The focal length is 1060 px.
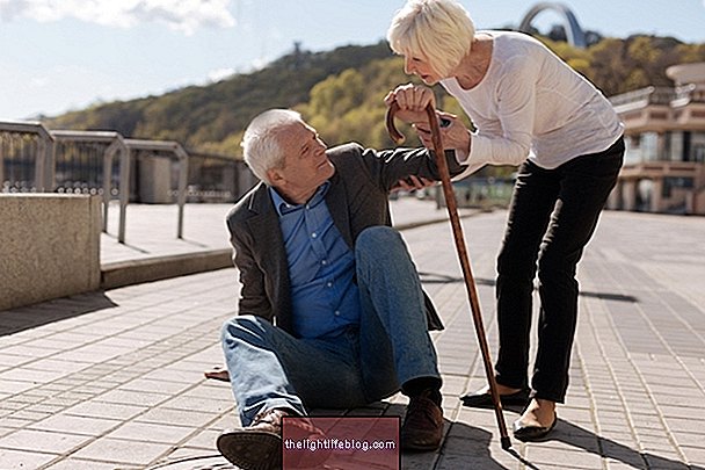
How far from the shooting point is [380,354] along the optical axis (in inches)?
146

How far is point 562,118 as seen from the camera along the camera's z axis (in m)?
3.84

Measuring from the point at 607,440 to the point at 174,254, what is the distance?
20.4 ft

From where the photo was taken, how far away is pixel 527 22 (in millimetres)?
27531

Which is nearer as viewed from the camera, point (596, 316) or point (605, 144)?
point (605, 144)

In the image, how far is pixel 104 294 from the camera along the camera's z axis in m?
7.23

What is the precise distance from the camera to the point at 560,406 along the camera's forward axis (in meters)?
4.25

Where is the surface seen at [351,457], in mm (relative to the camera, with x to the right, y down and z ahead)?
(-2, 616, 2928)

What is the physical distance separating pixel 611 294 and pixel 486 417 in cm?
570

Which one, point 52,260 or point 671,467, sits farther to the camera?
point 52,260

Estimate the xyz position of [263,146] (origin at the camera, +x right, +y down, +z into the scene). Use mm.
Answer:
(-301, -299, 3588)

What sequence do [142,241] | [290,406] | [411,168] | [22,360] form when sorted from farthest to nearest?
[142,241], [22,360], [411,168], [290,406]

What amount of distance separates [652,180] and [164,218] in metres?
57.2

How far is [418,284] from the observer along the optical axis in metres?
3.58

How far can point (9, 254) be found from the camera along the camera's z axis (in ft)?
20.2

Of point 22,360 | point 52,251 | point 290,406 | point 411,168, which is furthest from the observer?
point 52,251

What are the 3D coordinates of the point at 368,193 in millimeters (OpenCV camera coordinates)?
(56, -150, 3816)

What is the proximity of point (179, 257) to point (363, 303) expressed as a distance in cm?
577

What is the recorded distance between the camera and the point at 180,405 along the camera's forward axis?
397cm

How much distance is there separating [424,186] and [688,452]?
4.16ft

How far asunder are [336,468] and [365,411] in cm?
100

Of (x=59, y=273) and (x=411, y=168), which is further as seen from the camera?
(x=59, y=273)

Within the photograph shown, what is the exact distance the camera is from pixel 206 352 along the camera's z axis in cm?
519
